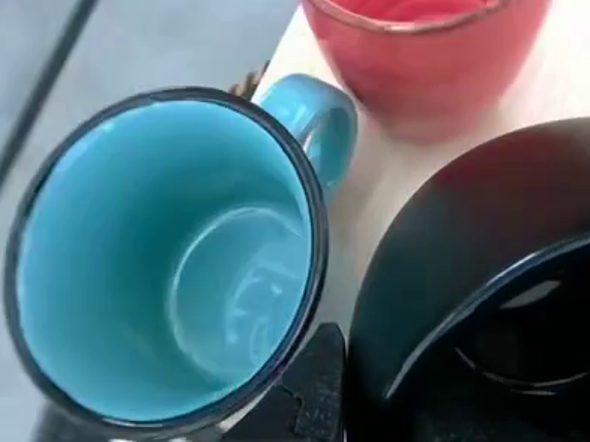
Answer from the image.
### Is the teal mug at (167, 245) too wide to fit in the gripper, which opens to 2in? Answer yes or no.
Yes.

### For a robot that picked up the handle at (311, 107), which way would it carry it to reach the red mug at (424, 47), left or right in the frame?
Right.

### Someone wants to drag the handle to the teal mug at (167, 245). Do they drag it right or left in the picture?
Left.

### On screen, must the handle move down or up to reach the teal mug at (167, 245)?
Down.

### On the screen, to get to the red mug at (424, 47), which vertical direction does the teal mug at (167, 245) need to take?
Up.

